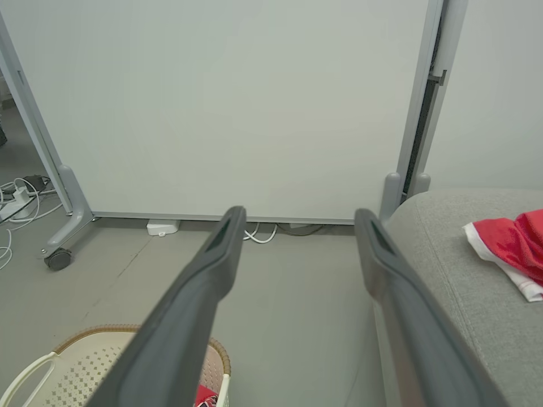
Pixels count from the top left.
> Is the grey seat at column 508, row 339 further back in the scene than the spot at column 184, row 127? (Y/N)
N
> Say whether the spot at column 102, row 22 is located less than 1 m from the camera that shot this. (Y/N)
Y
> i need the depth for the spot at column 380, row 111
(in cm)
about 63.4 cm
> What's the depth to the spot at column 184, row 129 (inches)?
about 29.1 in
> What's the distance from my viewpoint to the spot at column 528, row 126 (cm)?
about 58.3 cm
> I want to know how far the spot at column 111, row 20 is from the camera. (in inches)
about 24.5 in
